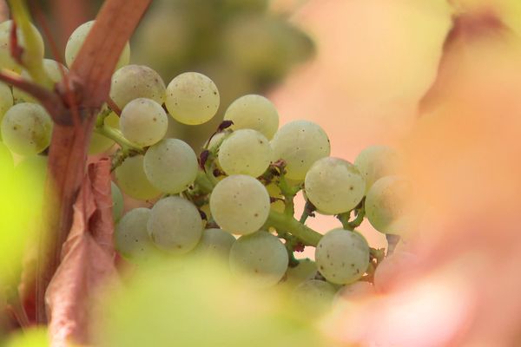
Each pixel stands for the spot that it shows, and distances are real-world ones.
- distance between the spot at pixel 396,268 and the spot at pixel 54,107: 8 cm
- the green grape at 80,41 z-depth: 22 cm
- the spot at pixel 410,38 minus the spot at pixel 396,268 depth: 9 cm
- dist the green grape at 80,41 to the spot at pixel 410,38: 11 cm
- the spot at pixel 54,107 depth: 18 cm
- the spot at pixel 520,123 distance from lens: 20 cm
